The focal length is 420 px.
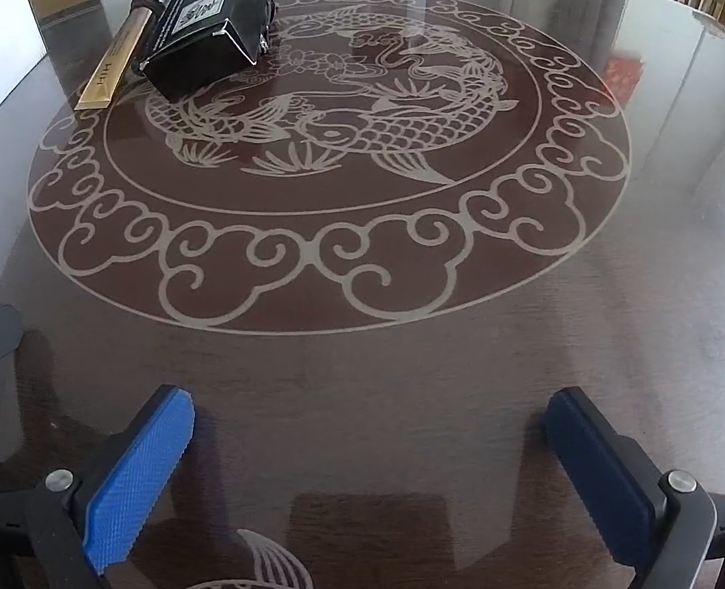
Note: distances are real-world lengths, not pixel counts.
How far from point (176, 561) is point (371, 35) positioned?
11.56 inches

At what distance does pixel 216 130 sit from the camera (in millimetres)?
187

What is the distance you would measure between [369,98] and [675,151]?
179 mm

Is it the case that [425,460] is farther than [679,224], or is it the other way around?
[679,224]

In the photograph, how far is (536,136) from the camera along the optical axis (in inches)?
7.18

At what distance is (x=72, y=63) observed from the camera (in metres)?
0.261

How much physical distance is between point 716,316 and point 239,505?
0.186 metres

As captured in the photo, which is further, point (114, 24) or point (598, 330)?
point (114, 24)

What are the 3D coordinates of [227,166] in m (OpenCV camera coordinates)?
(-0.059, -0.055, 0.172)

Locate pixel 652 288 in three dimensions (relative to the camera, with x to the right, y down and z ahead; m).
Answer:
(0.112, -0.001, 0.136)

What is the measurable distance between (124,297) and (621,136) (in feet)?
0.821

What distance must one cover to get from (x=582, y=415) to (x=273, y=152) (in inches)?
6.18

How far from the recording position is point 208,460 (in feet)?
0.356

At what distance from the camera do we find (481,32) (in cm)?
25.0

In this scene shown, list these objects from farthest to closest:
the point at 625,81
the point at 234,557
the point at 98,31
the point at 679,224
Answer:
1. the point at 98,31
2. the point at 625,81
3. the point at 679,224
4. the point at 234,557

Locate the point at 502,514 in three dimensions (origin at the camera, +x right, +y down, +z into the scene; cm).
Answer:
(3.8, 6.0, 10.0)

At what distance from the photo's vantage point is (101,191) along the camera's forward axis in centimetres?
16.8

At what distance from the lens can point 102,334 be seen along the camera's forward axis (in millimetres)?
129

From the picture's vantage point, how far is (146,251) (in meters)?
0.148

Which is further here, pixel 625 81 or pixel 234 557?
pixel 625 81

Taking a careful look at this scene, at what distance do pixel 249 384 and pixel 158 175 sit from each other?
0.112 meters

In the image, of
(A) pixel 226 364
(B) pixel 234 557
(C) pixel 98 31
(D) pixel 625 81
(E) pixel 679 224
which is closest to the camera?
(B) pixel 234 557

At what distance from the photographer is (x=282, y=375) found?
123 mm
